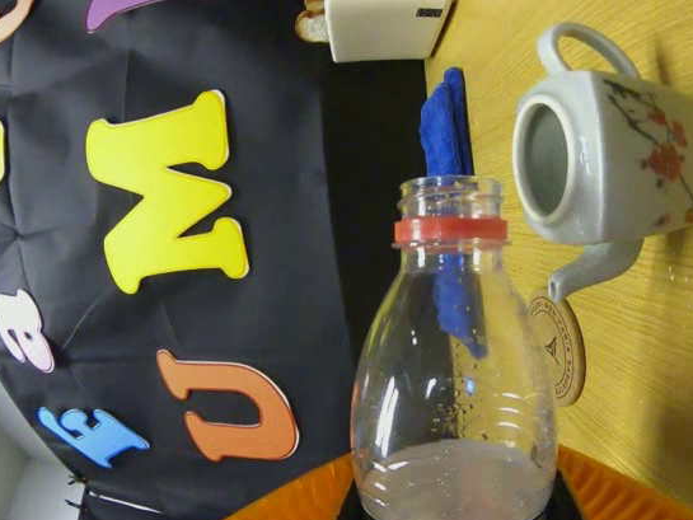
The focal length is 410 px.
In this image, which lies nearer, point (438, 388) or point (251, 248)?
point (438, 388)

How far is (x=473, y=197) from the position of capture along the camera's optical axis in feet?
0.304

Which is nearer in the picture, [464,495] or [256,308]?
[464,495]

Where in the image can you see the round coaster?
(561, 346)

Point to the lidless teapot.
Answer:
(610, 158)

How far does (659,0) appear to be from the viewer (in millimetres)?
101

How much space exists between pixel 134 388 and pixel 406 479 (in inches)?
34.21

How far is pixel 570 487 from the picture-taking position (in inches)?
3.33

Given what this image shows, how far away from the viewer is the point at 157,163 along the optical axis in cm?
63.5

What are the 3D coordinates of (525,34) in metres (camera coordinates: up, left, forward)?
(0.196, -0.118, 0.240)

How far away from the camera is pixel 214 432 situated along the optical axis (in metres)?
0.750

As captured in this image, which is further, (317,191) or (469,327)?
(317,191)

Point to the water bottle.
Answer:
(453, 413)

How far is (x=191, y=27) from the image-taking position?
0.578m

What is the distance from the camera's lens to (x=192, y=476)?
0.795 meters

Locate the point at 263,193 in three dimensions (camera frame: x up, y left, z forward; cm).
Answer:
(11.7, 13.4, 62.9)

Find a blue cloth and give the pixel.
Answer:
[443, 127]

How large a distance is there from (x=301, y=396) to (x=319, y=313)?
7.38 inches

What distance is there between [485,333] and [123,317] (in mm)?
807

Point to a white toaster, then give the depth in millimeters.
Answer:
(385, 3), 365 millimeters

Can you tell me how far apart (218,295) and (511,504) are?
2.156 feet

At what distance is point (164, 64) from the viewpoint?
0.598 meters
